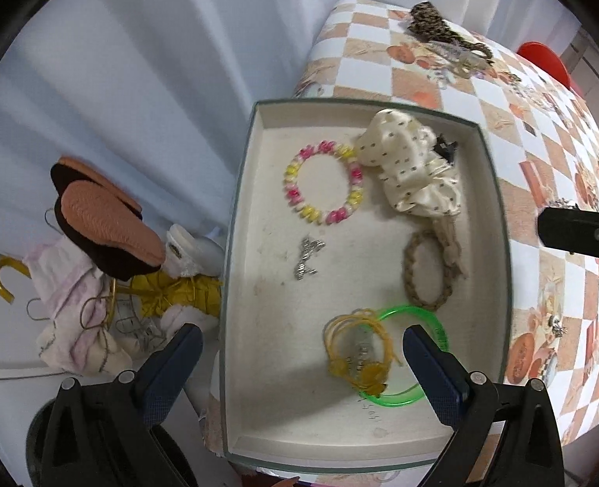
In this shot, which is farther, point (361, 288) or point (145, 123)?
point (145, 123)

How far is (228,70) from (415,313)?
412 millimetres

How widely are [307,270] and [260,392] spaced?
104 mm

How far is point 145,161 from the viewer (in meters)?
0.359

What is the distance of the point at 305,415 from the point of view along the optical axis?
15.3 centimetres

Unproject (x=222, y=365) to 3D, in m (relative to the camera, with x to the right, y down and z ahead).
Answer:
(-0.052, 0.081, 0.141)

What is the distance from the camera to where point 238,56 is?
1.037 ft

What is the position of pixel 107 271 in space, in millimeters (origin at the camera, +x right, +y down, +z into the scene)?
(-314, 40, 302)

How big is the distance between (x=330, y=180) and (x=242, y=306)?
0.122 m

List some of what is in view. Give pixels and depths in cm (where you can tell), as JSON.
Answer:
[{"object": "shallow cream tray", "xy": [260, 400], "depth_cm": 16.0}, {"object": "green bangle", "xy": [408, 399]}, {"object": "silver charm", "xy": [308, 253], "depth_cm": 18.1}, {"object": "braided brown band", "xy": [427, 269]}, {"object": "pink-and-yellow bead bracelet", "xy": [325, 183]}, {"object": "cream dotted scrunchie", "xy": [413, 169], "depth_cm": 14.2}]

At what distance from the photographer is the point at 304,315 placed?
0.171 metres

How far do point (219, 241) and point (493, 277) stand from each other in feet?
2.572

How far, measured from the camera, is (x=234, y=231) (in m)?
0.162

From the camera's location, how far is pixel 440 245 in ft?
0.561

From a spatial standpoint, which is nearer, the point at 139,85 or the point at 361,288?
the point at 361,288

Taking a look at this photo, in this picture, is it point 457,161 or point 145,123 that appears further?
point 145,123

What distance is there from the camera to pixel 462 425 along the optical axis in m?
0.040

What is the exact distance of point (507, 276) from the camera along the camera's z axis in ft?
0.438
